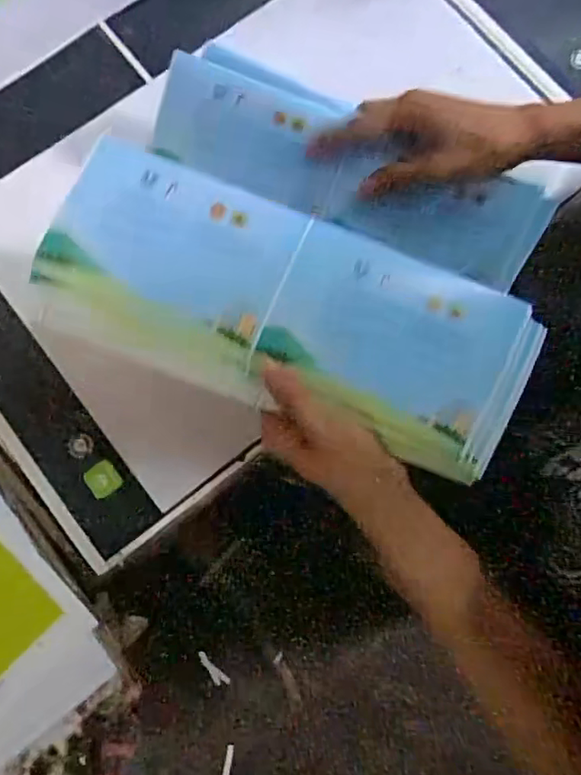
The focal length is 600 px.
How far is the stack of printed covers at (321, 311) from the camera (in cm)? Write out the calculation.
Edges: (55, 223), (516, 405)
Real size ~ 33.0 cm
Apparent size = sqrt((516 - 55)**2 + (405 - 223)**2) = 496 px
Depth = focal length * real size / apparent size = 600 * 33.0 / 496 = 39.9 cm
